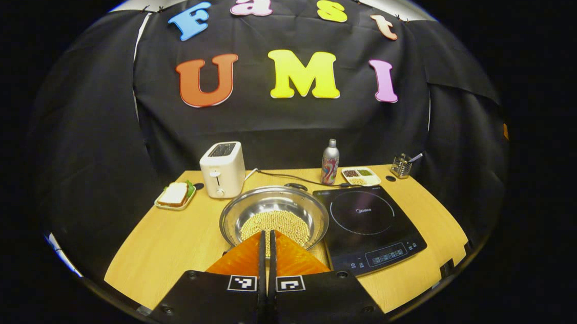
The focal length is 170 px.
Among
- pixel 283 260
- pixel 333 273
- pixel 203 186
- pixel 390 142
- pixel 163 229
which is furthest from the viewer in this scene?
pixel 390 142

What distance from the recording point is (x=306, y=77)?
26.78 inches

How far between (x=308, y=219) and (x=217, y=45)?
35.34 inches

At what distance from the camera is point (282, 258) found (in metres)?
0.093

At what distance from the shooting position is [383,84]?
695 millimetres

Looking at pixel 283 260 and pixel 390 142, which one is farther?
pixel 390 142

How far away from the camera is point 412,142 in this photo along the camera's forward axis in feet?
2.587

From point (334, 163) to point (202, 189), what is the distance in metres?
0.508

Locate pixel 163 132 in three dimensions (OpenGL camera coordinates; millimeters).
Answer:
(-641, 177, -658)

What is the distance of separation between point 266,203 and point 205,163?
238mm

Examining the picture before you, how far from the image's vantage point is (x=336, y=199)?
449 millimetres

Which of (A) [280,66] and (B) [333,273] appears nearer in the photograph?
(B) [333,273]

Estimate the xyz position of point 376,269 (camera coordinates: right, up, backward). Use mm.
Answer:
(178, -231, -215)

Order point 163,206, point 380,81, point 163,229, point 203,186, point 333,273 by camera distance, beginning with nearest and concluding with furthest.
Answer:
point 333,273 → point 163,229 → point 163,206 → point 203,186 → point 380,81

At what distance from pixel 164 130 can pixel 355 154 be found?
1.032m

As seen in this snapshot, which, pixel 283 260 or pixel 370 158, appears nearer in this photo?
pixel 283 260

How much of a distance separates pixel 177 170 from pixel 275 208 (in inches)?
25.08

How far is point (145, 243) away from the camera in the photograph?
272 millimetres

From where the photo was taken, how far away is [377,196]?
0.442 meters

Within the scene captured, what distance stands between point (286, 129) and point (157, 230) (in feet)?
2.335

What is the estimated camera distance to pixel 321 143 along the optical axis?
819 millimetres

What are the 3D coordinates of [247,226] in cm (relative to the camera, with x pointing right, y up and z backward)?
(-10.8, -19.9, -40.2)

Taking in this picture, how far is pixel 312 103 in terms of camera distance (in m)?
0.735
